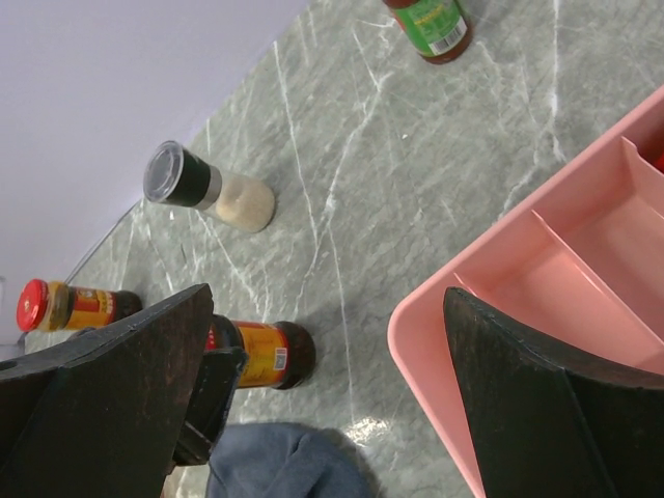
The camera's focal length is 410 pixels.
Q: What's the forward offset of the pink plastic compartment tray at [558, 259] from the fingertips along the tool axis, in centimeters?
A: around 10.0 cm
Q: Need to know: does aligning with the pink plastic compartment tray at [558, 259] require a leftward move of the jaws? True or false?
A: false
